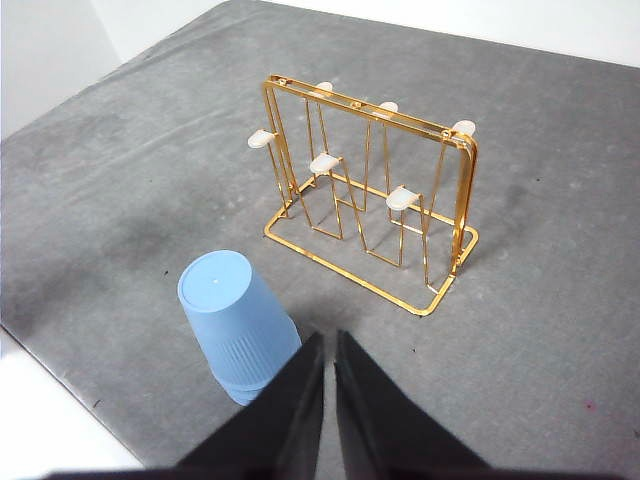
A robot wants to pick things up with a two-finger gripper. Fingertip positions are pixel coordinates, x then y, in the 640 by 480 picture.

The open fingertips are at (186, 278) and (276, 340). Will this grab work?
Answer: Yes

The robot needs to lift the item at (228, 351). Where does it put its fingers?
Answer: [[188, 364], [267, 257]]

